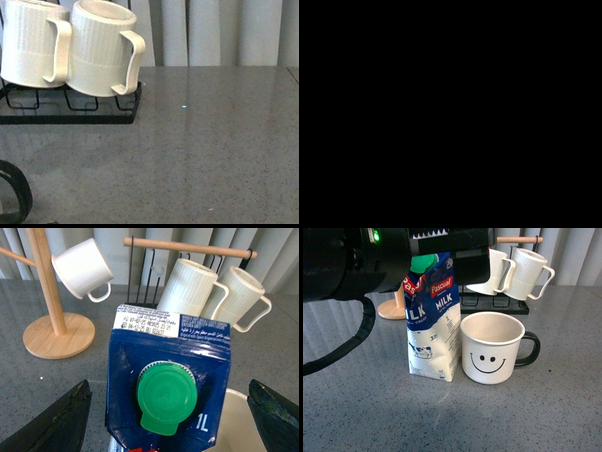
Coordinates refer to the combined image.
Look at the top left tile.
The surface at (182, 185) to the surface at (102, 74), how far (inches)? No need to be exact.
7 in.

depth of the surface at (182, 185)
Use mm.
378 mm.

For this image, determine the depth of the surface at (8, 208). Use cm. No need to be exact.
35 cm.

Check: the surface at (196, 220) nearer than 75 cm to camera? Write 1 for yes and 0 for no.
1

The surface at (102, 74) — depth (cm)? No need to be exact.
46 cm.

